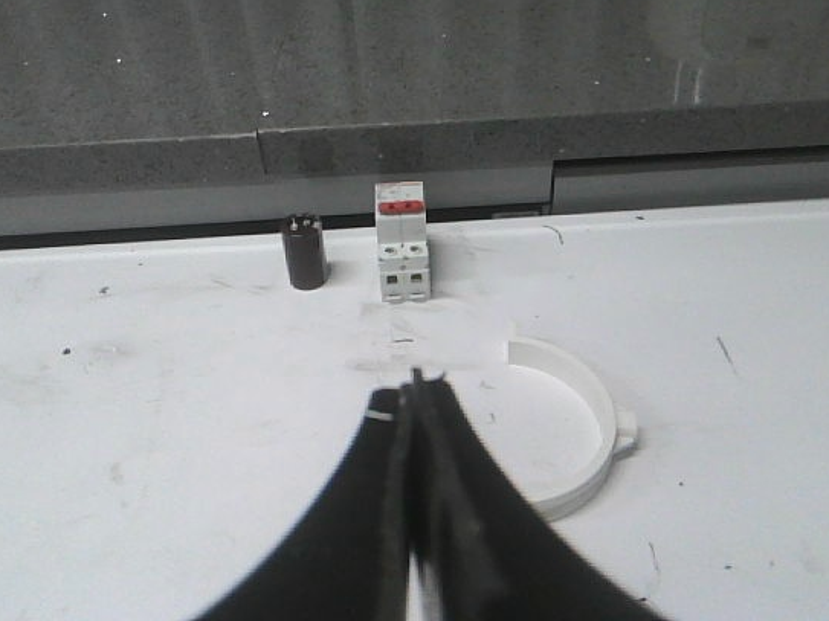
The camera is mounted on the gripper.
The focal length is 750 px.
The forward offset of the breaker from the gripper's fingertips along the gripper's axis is 15.5 inches.
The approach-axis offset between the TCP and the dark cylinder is 15.9 inches.
